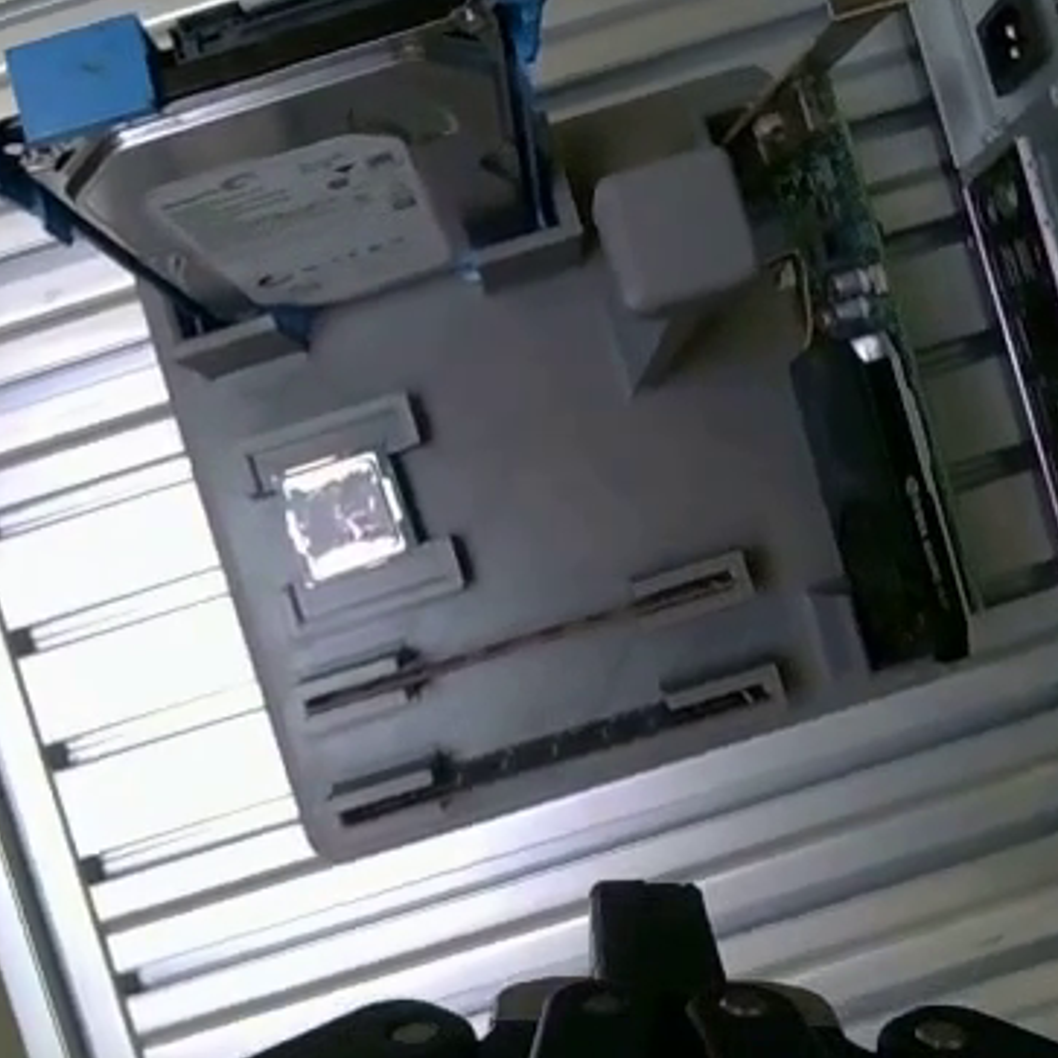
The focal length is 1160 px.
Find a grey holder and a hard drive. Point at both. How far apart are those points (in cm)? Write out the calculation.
Grey holder: at (540, 476), depth ≈ 37.0 cm
Hard drive: at (290, 176), depth ≈ 26.2 cm
Gap in the image plane ≈ 8.1 cm
Depth gap = 37.0 - 26.2 = 10.8 cm
Straight-line distance = √(gap in the image plane² + depth gap²) = √(8.1² + 10.8²) = 13.5 cm
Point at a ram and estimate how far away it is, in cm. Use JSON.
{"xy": [543, 741], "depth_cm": 37.2}
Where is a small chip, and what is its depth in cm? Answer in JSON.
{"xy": [339, 511], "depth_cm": 35.9}
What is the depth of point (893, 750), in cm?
37.9
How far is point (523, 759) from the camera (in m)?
0.373
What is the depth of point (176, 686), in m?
0.379
